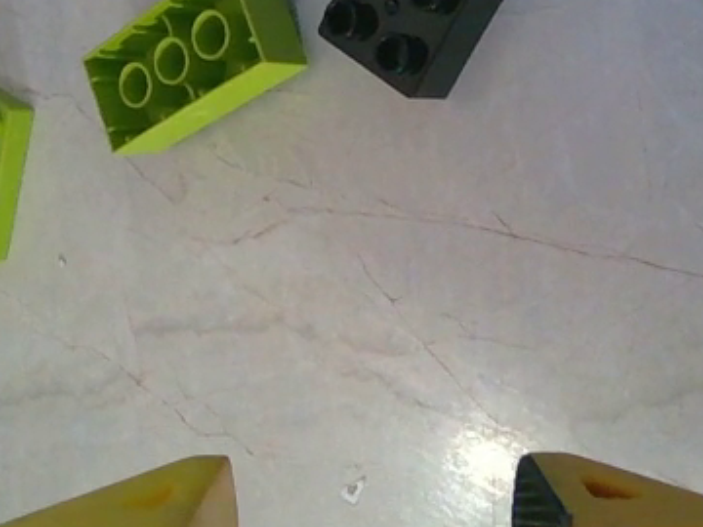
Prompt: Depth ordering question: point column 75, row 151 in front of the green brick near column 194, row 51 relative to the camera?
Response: No.

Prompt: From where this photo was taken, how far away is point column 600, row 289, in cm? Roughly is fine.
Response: It's about 18 centimeters away.

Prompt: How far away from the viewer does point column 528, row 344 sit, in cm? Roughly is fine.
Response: 19 centimeters, roughly.

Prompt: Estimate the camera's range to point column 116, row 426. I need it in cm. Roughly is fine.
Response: Close to 28 centimeters.

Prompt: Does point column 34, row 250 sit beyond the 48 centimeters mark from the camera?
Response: No.

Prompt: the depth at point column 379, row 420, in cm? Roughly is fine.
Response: Around 22 centimeters.

